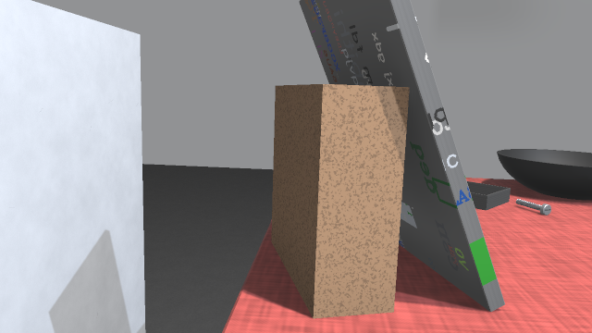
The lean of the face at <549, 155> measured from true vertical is 25 deg.
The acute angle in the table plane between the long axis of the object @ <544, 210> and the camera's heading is 21 deg.
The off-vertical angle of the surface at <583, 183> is 39 deg.
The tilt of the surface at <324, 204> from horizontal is 90 deg.
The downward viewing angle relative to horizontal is 9 deg.
